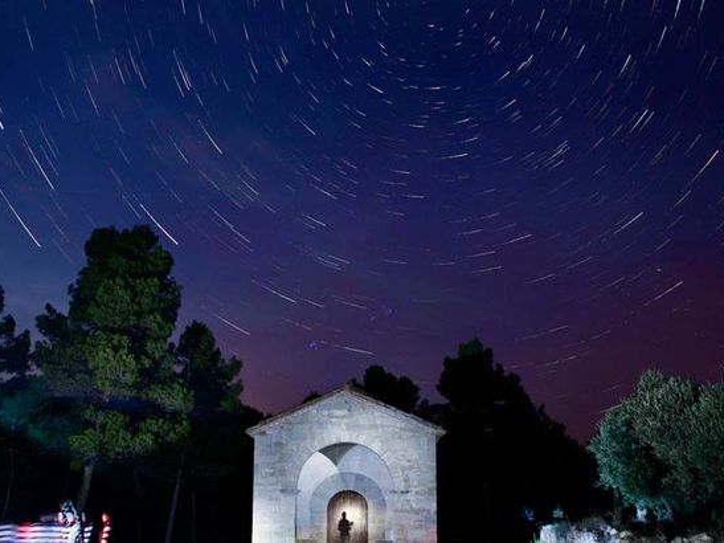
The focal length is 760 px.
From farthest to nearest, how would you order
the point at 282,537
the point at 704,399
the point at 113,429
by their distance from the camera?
1. the point at 113,429
2. the point at 282,537
3. the point at 704,399

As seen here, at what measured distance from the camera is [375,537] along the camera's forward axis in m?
26.9

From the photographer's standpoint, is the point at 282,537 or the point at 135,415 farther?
the point at 135,415

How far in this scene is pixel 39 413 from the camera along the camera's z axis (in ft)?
92.7

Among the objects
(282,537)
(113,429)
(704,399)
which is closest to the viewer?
(704,399)

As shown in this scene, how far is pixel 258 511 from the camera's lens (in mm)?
21910

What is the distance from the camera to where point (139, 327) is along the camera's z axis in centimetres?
2817

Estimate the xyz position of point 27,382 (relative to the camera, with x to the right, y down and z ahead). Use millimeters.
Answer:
(-15302, 5047, 34155)

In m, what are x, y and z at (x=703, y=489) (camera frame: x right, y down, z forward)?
(6.87, 4.39, 15.44)

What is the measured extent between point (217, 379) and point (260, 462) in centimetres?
1154

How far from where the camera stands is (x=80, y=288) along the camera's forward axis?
92.0 ft

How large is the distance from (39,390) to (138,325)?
451 cm

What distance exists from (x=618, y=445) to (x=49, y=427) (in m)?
20.0

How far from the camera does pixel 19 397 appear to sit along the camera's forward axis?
95.2ft

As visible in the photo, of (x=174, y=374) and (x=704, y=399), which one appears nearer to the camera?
(x=704, y=399)

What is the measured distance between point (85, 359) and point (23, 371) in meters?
10.7

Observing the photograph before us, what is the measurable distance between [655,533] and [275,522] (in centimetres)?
1080

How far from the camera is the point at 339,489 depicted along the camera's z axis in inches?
1072

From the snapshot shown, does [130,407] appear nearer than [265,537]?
No

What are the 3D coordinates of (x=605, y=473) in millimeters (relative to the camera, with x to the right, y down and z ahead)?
(5950, 4938, 18686)

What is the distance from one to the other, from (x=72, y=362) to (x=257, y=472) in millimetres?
9287

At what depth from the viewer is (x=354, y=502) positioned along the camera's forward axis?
27.5 meters

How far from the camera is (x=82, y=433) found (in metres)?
25.6
